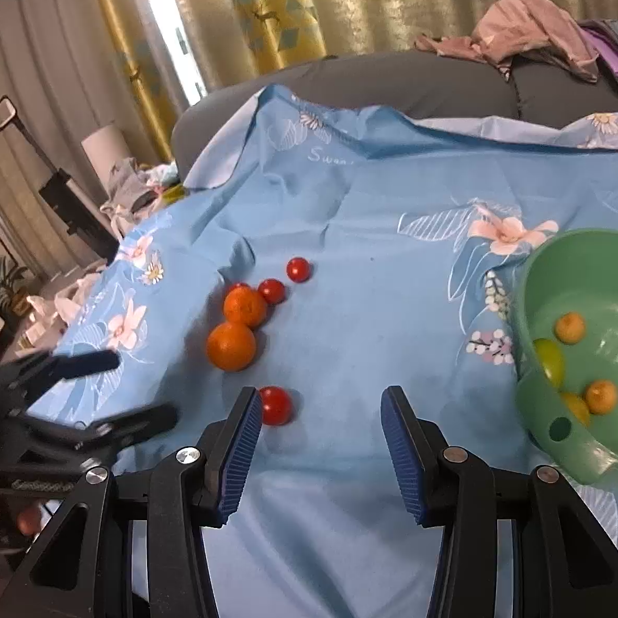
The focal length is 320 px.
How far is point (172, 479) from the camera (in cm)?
6.3
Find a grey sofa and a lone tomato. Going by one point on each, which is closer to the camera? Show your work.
Grey sofa: at (430, 77), depth ≈ 46.2 cm
Lone tomato: at (274, 404), depth ≈ 22.7 cm
Depths: 22.7 < 46.2
Answer: lone tomato
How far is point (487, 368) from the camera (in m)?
0.198
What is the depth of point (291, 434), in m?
0.230
